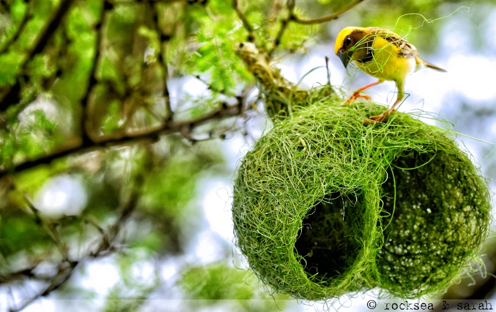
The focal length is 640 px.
The true width of the woven grass nest is 27.2 cm.
The range from the camera to the woven grass nest is 68.8 cm.
